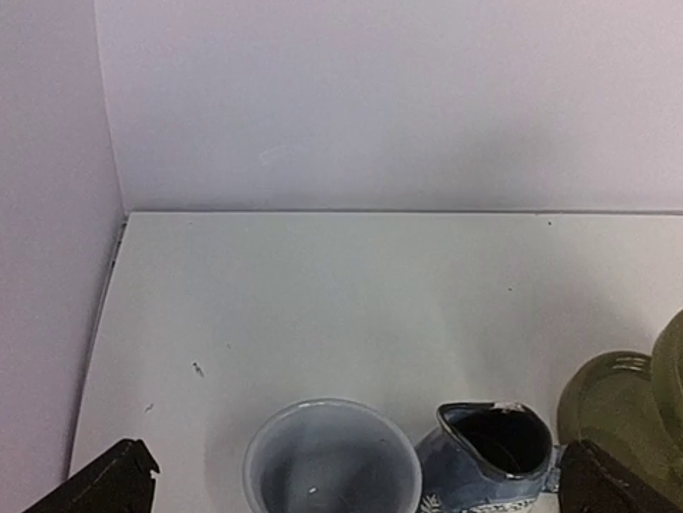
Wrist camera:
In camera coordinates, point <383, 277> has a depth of 457 millimeters.
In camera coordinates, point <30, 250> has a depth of 274 millimeters.
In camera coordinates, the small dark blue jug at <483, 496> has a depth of 241 millimeters.
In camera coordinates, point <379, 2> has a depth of 393 millimeters.
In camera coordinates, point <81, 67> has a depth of 350 millimeters.
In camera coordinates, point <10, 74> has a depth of 232 millimeters.
